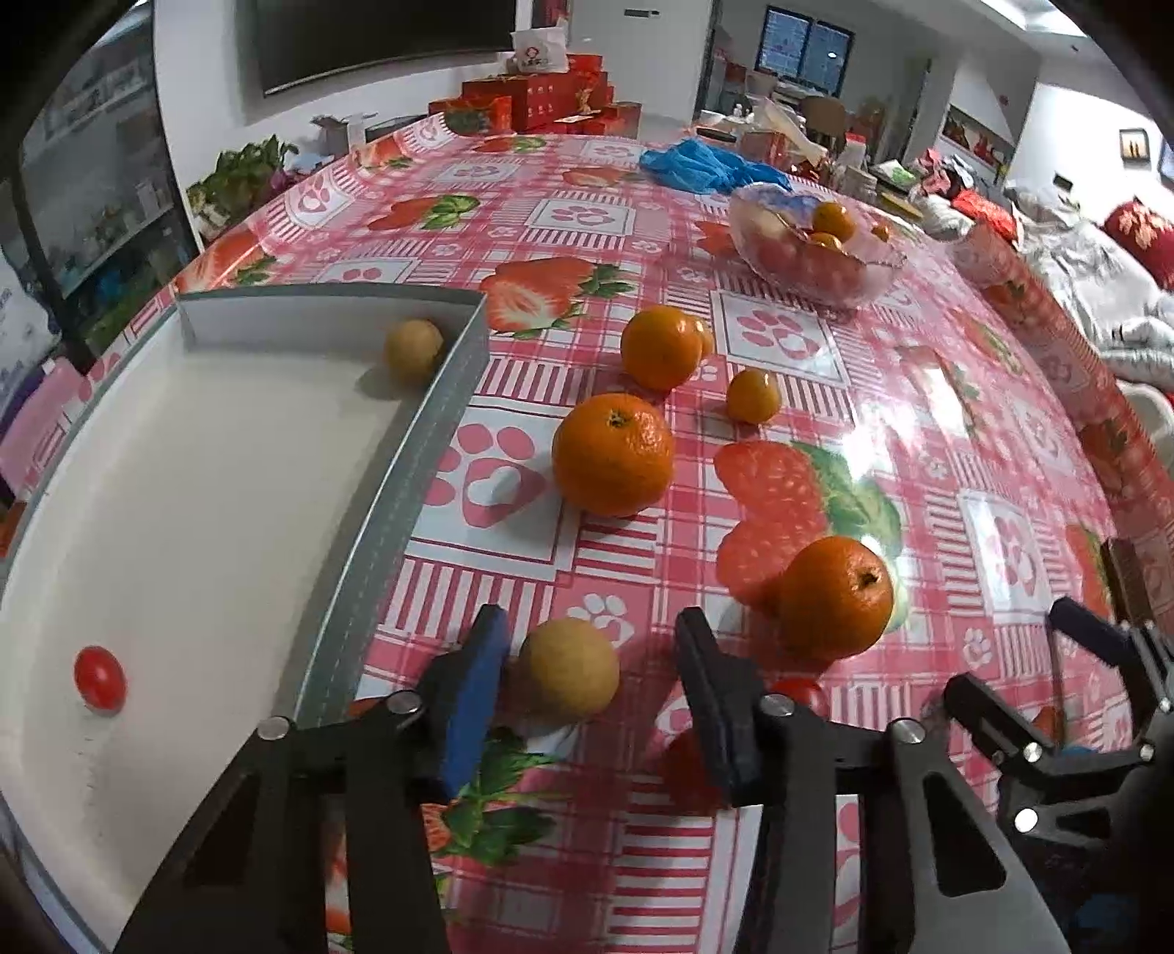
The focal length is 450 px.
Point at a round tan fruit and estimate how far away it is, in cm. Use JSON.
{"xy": [569, 664], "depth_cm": 10.0}
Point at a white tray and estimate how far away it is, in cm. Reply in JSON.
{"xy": [221, 525], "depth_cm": 12.9}
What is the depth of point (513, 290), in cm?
22.1
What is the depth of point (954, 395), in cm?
21.5
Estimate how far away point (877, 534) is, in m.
0.153
